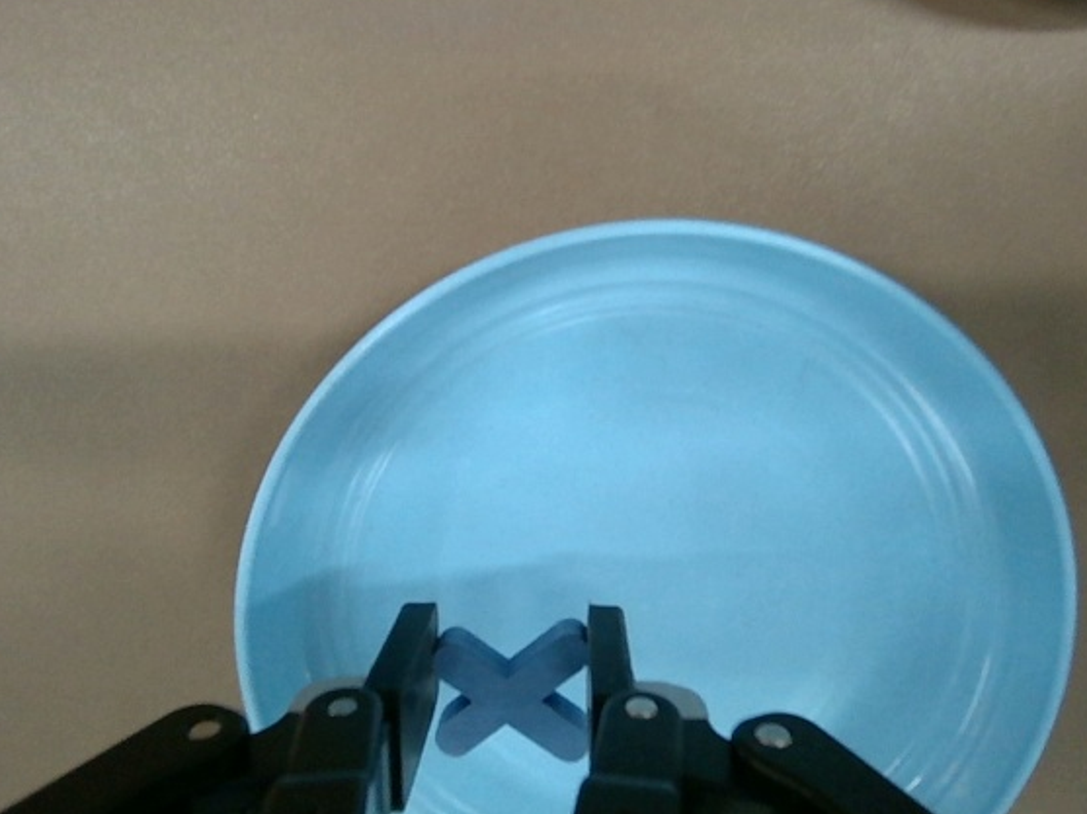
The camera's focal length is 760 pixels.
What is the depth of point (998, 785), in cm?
18.4
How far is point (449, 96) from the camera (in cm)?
17.8
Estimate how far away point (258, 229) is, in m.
0.183
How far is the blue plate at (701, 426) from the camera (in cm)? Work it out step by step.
Real size ~ 18.0 cm
Opposite edges: (283, 441), (1073, 567)
Size in pixels = sqrt((1073 - 283)**2 + (567 - 441)**2) = 800 px
Depth = focal length * real size / size in pixels = 760 * 18.0 / 800 = 17.1 cm
